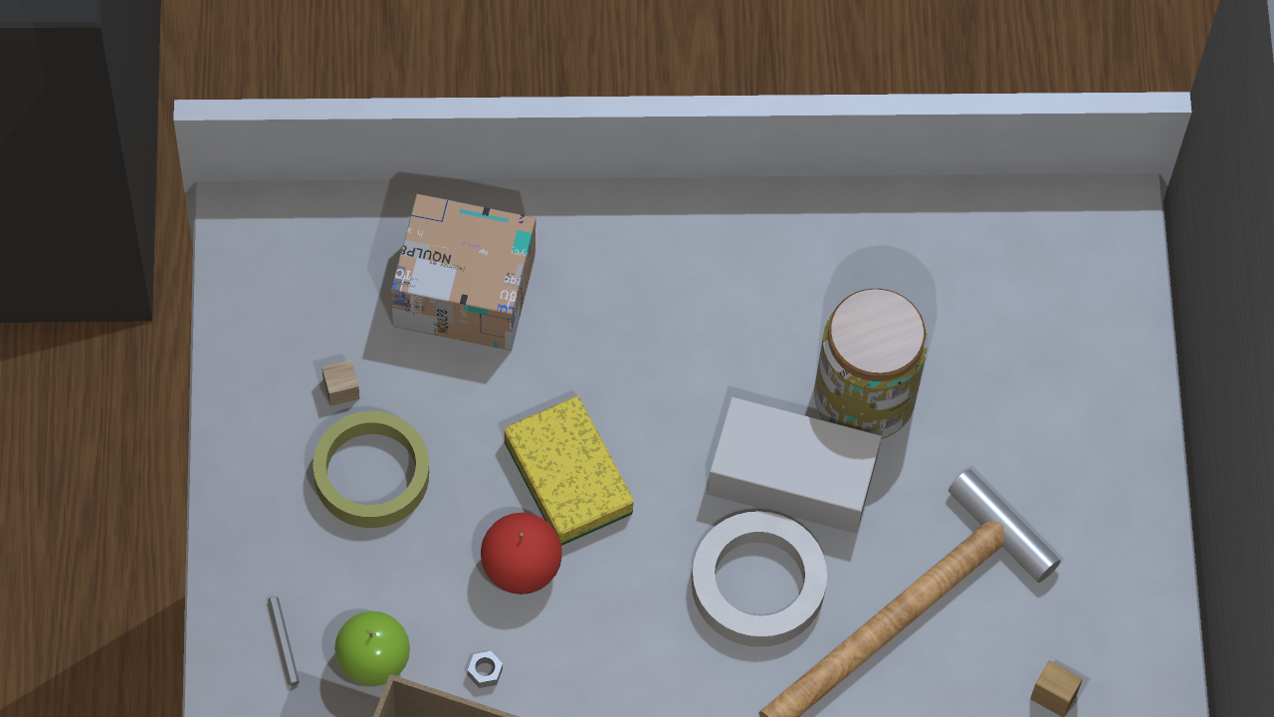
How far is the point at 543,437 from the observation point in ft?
11.378

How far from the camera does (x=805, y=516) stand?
11.370 feet

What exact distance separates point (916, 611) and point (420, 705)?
463mm

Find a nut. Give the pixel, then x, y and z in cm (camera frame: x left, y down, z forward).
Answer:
(485, 659), at (12.6, 25.1, 340.3)

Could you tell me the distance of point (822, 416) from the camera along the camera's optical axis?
3.505m

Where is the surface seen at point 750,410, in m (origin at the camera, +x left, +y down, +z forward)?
(-0.096, 0.044, 3.461)

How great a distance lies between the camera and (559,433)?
3.470 m

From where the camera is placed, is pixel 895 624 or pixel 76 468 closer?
pixel 895 624

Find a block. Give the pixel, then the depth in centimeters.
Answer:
(1056, 688), 337.5 centimeters

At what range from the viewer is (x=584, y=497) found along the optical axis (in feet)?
11.306

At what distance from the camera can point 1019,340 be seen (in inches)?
139.85

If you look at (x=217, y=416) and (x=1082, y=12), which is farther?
(x=1082, y=12)

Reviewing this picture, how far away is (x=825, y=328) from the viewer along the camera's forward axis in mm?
3425

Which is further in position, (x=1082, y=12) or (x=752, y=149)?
(x=1082, y=12)

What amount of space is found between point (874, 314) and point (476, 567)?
0.397 m

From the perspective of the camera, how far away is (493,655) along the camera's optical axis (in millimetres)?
3399

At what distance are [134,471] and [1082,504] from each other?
4.467ft

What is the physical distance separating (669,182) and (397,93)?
1136 millimetres

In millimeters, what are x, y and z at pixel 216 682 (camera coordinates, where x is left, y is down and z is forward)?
(349, 269, 3396)
